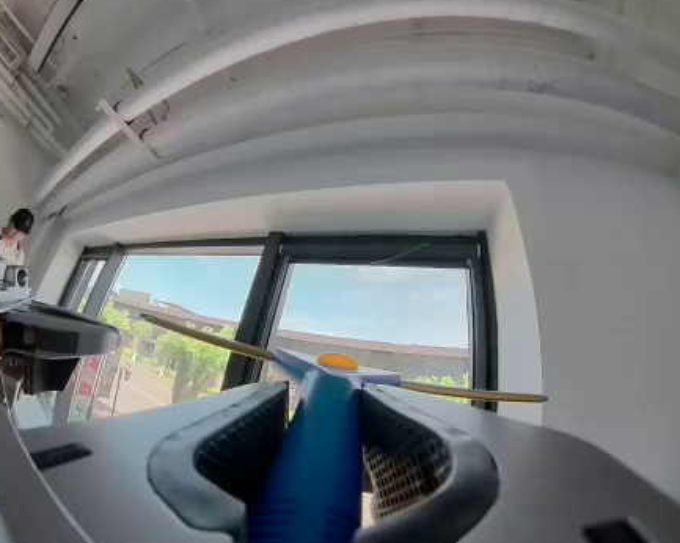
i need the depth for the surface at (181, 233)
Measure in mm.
About 1226 mm.
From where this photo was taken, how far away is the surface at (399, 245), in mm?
About 912 mm.
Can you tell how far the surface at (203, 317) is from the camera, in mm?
About 1105 mm.
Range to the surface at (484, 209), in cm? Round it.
About 75 cm.
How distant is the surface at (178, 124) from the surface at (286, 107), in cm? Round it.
About 52 cm.
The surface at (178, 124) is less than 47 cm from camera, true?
No.
